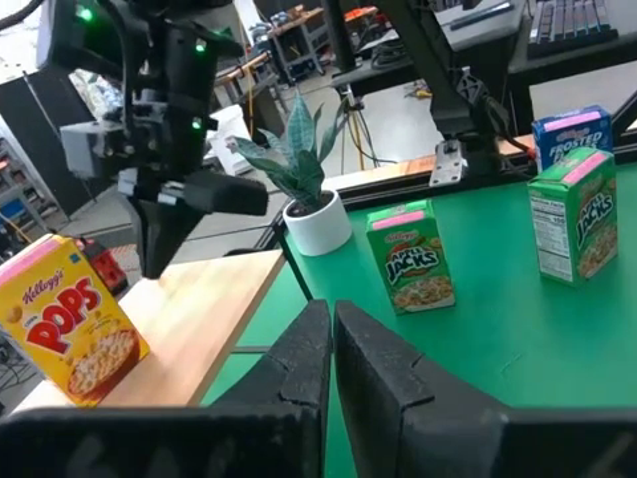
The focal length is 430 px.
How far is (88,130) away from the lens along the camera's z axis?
29.3cm

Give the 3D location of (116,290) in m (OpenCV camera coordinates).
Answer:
(-1.485, 0.375, 3.048)

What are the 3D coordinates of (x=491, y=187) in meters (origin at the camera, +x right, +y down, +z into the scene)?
(0.273, -0.081, 0.700)

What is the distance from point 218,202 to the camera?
0.300m

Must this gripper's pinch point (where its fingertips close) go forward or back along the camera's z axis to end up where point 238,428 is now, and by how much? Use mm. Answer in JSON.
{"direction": "back", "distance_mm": 75}

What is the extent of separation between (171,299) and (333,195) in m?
0.355

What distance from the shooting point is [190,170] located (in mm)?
348

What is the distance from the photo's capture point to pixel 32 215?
465.2 centimetres

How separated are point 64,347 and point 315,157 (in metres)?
0.462

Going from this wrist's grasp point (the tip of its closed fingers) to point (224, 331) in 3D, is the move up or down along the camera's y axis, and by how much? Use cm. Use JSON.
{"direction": "down", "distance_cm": 5.8}

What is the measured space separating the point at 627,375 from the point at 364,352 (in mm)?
391

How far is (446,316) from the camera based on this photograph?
49.3 cm

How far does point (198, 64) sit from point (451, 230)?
0.435m

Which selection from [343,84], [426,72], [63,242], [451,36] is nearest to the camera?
[63,242]

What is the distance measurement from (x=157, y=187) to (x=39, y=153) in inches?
225.17

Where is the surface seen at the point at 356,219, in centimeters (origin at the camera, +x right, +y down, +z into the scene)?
(6.5, -3.4, 77.3)

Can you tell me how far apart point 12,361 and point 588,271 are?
3275mm

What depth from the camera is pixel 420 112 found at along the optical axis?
13.538 ft

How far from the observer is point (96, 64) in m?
0.303

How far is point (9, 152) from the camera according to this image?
189.72 inches

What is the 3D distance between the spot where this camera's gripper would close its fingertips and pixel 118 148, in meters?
0.250

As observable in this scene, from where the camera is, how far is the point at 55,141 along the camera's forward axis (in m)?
5.105

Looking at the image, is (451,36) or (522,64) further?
(451,36)

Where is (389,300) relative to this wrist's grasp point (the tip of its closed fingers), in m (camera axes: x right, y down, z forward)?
(0.085, 0.058, 0.439)

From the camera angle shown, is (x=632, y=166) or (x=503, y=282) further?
(x=632, y=166)

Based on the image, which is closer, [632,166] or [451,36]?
[632,166]

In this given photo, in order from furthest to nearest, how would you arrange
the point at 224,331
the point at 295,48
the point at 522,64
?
the point at 295,48
the point at 522,64
the point at 224,331
